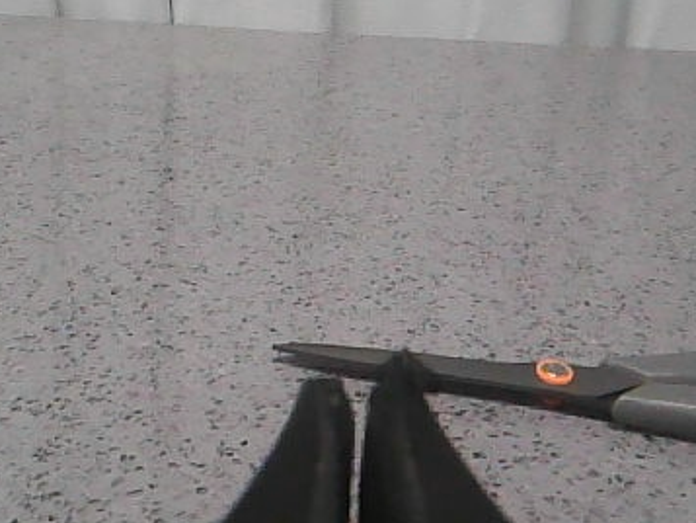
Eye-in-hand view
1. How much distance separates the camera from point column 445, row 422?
Around 27.2 cm.
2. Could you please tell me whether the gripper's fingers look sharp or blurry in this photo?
The gripper's fingers look blurry.
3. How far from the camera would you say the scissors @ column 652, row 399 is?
Around 27.0 cm.
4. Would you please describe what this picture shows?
A pair of scissors with dark blades, grey handles and an orange ring at the pivot lies on a speckled light grey surface, with a gripper's dark fingers in the foreground and a pale backdrop behind.
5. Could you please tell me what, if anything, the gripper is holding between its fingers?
Nothing between its fingers
